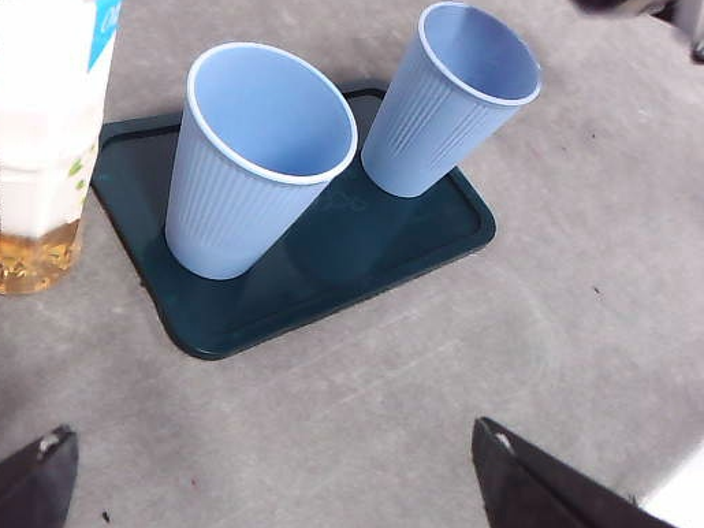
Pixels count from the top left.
My fingers vs the tray seen at (362,241): how far apart, left to right (centimetres)? Tell me briefly.
=> Roughly 5.8cm right.
Is the bottle seen at (18,33) on the left or right of the gripper as seen in the photo? Tell me briefly.
=> Left, as far as I can tell.
How far above or below the gripper's pointing line does the bottle seen at (18,33) sit in the in-hand camera (centimetres)? Tell me briefly.
=> Estimate: 7.8cm up.
